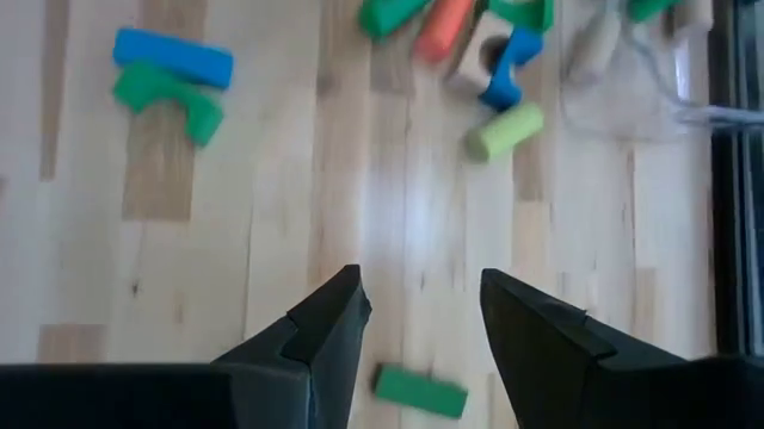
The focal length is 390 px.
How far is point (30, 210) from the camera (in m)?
0.264
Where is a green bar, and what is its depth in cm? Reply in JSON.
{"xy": [420, 391], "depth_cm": 29.9}
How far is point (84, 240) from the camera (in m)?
0.270
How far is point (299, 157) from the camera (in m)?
0.307
